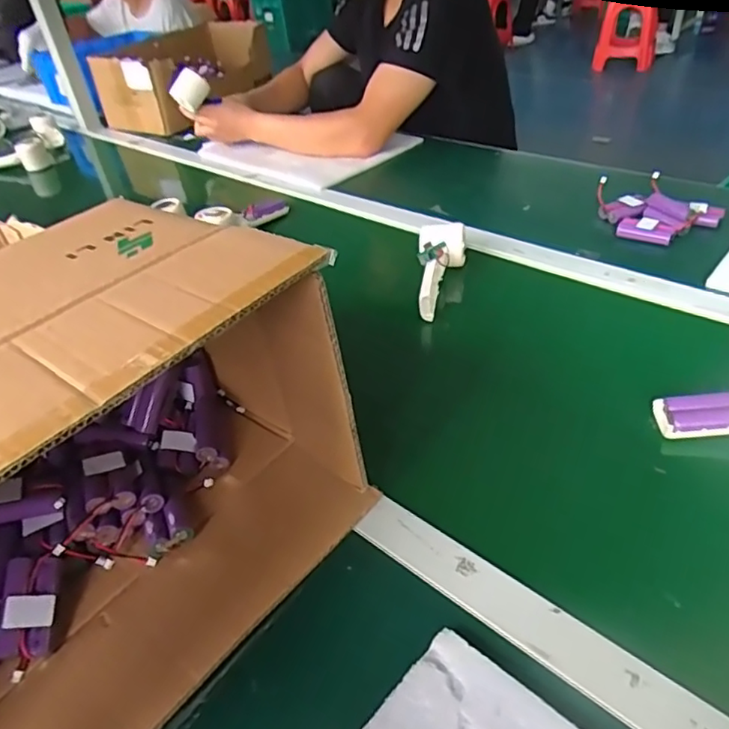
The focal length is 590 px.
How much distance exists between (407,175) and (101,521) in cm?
96.4

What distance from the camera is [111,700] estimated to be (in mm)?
382

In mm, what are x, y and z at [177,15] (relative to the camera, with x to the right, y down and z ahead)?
(-550, -1024, 1707)

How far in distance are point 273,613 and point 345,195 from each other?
804 mm

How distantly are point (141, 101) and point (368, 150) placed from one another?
60.0 cm

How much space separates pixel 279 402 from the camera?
53.8 cm

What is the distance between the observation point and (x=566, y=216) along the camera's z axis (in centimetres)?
85.7

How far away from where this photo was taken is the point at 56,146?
4.610 ft

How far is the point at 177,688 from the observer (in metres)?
0.386

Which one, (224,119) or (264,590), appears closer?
(264,590)

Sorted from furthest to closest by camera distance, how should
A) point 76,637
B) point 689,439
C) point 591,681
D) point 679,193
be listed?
point 679,193 → point 689,439 → point 76,637 → point 591,681

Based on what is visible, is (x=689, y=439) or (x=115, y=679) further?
(x=689, y=439)

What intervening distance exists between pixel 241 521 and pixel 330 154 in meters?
0.830

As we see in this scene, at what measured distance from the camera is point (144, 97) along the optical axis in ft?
4.335

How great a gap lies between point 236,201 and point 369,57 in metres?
0.430

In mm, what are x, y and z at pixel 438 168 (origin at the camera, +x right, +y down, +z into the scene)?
(160, -423, 1270)

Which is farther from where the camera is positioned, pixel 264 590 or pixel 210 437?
pixel 210 437

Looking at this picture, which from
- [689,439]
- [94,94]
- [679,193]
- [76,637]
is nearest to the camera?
[76,637]

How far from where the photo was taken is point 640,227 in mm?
781

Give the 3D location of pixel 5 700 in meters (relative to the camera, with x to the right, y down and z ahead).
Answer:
(-0.241, 0.225, 0.395)

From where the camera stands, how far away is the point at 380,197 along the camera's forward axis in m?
1.187

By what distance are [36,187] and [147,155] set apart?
266 millimetres

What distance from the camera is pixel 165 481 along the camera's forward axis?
0.501 m
